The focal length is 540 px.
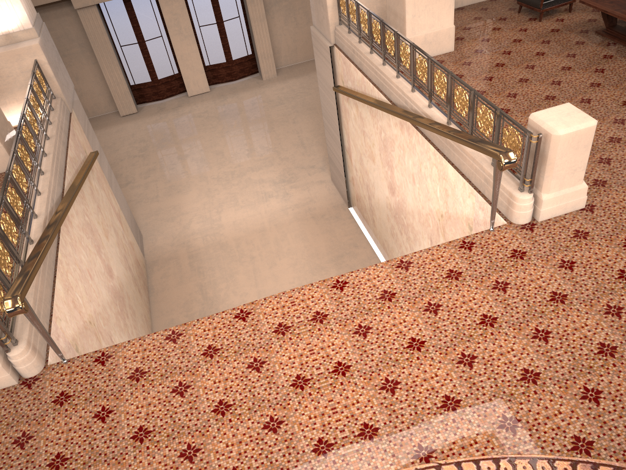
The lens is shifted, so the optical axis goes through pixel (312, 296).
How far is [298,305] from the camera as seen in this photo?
14.2 ft

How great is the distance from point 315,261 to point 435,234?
10.4 feet

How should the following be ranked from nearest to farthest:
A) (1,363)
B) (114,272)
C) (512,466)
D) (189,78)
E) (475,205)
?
(512,466) → (1,363) → (475,205) → (114,272) → (189,78)

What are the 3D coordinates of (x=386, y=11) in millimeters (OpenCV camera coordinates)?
(1015, -3932, 7423)

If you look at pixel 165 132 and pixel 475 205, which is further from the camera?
pixel 165 132

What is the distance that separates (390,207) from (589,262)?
3.93 metres

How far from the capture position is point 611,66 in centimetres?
640

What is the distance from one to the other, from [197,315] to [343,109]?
4.08 metres

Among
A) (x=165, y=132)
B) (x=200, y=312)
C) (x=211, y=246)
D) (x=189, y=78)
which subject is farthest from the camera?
(x=189, y=78)

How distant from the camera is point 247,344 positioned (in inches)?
161

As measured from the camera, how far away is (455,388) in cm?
356

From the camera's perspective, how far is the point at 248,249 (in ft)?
31.9

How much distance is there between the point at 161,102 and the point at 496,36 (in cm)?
1018

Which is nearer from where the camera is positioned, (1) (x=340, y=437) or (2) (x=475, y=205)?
(1) (x=340, y=437)

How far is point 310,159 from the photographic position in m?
11.6

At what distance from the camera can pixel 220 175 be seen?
11.7 m

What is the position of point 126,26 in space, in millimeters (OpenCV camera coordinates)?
(-4703, -6798, 13562)

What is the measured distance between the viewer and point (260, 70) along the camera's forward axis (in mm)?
14967

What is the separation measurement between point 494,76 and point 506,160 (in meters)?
3.25

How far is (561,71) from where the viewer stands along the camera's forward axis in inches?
255

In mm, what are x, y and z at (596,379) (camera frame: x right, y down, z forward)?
(1824, 528, 3460)

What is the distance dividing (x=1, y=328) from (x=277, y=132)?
9.80m
